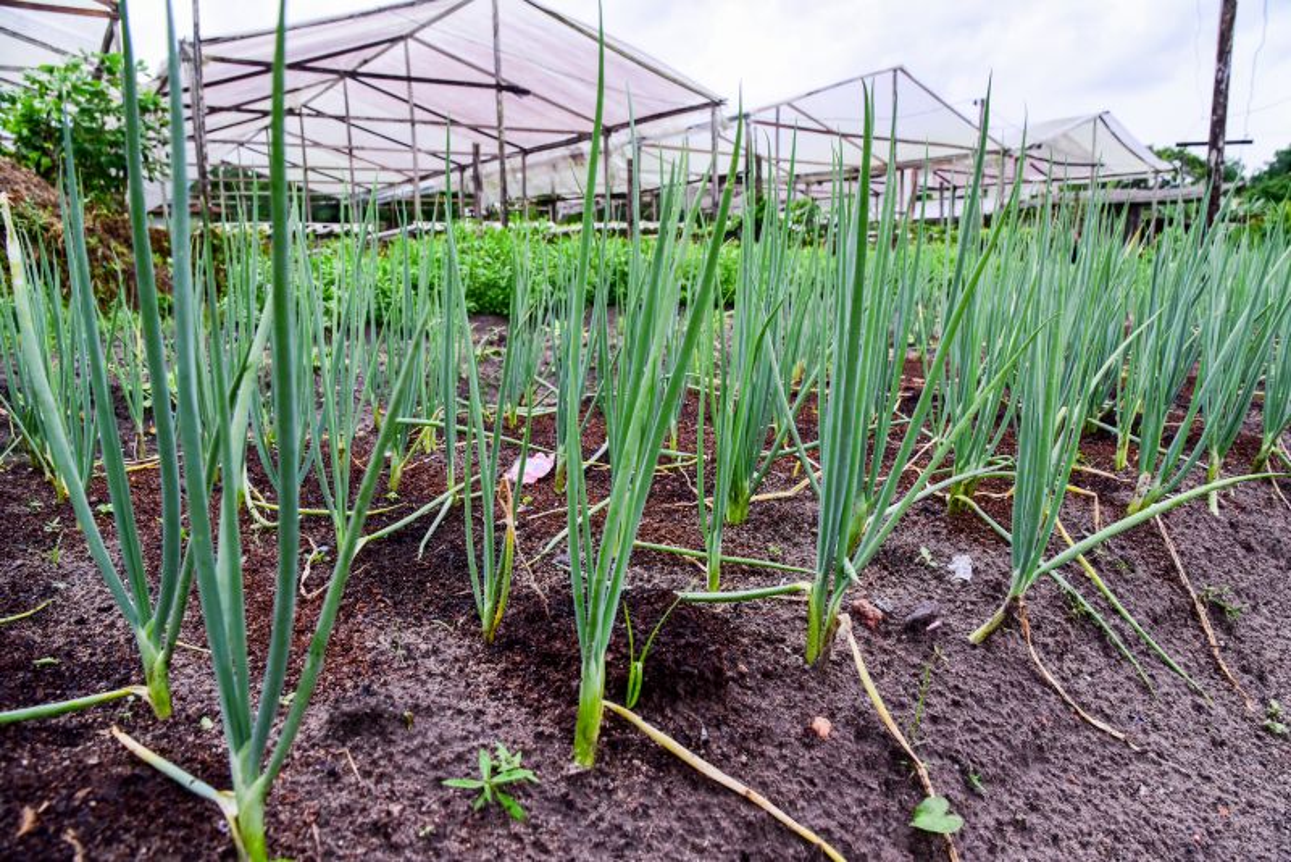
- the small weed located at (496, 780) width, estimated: 5.3 centimeters.
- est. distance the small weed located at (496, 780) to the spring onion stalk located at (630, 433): 21.4 centimeters.
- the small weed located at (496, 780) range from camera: 51.4 centimeters.
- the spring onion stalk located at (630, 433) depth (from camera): 47.1 centimeters.
